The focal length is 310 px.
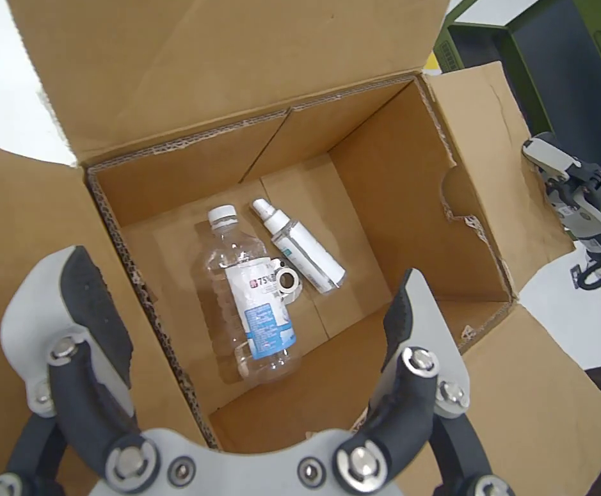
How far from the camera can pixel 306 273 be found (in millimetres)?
364

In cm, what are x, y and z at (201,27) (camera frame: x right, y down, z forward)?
(-5.3, -12.0, 15.9)

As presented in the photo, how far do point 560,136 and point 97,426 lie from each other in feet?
4.556

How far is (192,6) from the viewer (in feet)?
0.488

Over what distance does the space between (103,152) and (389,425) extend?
194 millimetres

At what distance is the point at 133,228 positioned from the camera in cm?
30.6

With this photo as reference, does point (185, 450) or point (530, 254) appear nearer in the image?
point (185, 450)

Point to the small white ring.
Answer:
(285, 281)

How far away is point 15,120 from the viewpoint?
0.883ft

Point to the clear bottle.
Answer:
(251,312)

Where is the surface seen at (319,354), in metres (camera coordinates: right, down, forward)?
(0.022, 0.124, 0.361)

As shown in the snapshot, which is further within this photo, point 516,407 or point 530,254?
point 530,254

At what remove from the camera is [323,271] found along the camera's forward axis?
14.16 inches

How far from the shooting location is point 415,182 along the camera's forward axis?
350 mm

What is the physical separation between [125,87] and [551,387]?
0.378m

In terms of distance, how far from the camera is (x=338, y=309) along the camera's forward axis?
405mm

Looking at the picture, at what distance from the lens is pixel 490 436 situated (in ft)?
0.762

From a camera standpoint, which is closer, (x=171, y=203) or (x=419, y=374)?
(x=419, y=374)

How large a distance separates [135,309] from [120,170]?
92 millimetres
